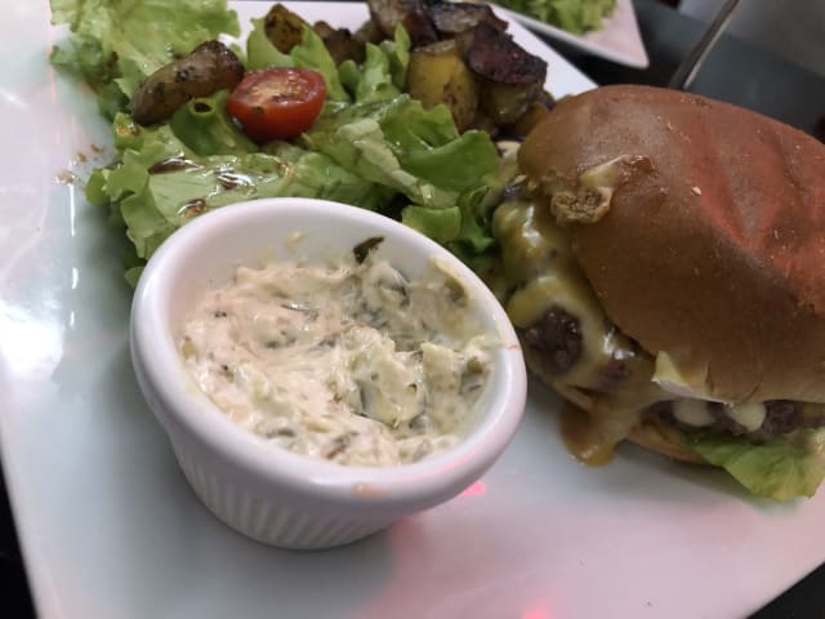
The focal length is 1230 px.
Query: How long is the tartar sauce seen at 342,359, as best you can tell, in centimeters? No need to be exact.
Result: At full length, the tartar sauce seen at 342,359 measures close to 7 centimeters.
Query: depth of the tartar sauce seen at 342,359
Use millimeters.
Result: In camera coordinates, the tartar sauce seen at 342,359 has a depth of 264 millimeters.
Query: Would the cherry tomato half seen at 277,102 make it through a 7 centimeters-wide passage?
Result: yes
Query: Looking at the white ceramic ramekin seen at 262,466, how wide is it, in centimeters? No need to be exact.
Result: The real width of the white ceramic ramekin seen at 262,466 is roughly 8 centimeters.
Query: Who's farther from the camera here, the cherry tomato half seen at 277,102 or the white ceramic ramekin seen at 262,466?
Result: Of the two, the cherry tomato half seen at 277,102 and the white ceramic ramekin seen at 262,466, the farther is the cherry tomato half.
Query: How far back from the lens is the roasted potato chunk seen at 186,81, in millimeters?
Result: The roasted potato chunk seen at 186,81 has a depth from the camera of 321 millimeters.
